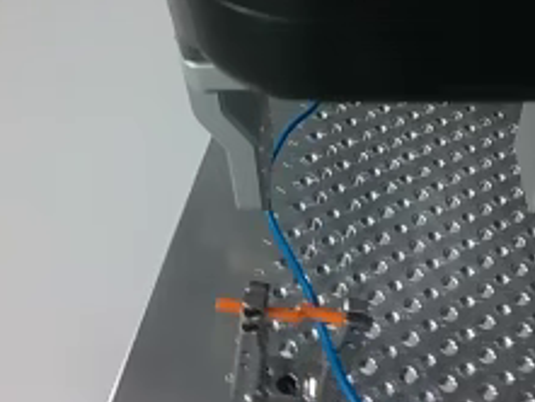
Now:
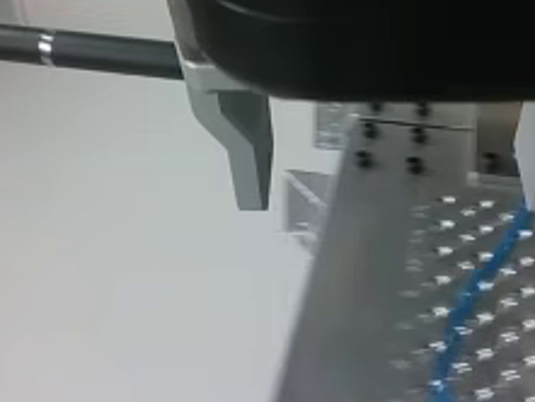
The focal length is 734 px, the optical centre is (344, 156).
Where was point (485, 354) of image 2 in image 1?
[338, 189]
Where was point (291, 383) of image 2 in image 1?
[195, 195]
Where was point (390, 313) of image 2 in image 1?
[274, 155]
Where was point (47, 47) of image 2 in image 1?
out of view
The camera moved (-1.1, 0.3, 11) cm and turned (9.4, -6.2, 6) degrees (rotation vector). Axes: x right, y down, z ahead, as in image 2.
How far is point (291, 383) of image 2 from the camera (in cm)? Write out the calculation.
Match in image 1: (195, 195)
Lens distortion: small
With the camera's turn undone = (195, 195) rotated by (-9.4, 6.2, -6) degrees = (285, 328)
Disparity in y = 328 − 383 = -55 px
Pixels from centre = 328 − 156 = 172 px
Depth = (focal length × move down − pixels from centre × move ahead) ÷ disparity = (734 × 0.3 − 172 × 11) ÷ (-55) = (220.2 − 1892) ÷ (-55) = -1671.8 ÷ (-55) = 30.4 cm
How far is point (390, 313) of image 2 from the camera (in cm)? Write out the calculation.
Match in image 1: (274, 155)
Lens distortion: small
With the camera's turn undone = (274, 155) rotated by (-9.4, 6.2, -6) degrees = (360, 279)
Disparity in y = 279 − 313 = -34 px
Pixels from centre = 279 − 156 = 123 px
Depth = (focal length × move down − pixels from centre × move ahead) ÷ disparity = (734 × 0.3 − 123 × 11) ÷ (-34) = (220.2 − 1353) ÷ (-34) = -1132.8 ÷ (-34) = 33.3 cm
